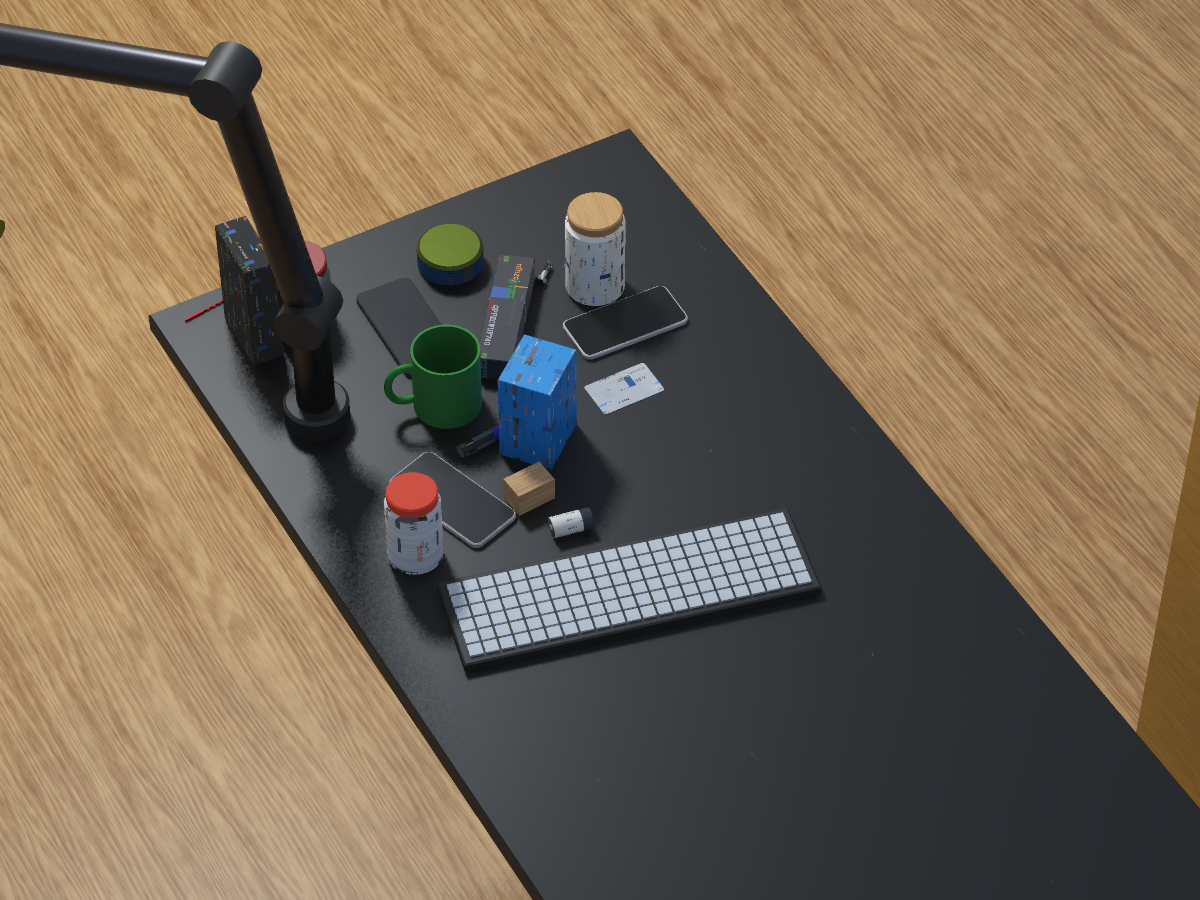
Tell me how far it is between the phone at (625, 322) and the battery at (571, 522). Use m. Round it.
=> 0.4 m
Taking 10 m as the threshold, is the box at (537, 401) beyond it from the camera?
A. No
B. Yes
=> A
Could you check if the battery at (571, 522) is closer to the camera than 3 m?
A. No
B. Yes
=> A
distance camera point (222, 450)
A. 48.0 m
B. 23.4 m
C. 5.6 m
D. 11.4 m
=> C
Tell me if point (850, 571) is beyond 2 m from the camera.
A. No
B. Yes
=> B
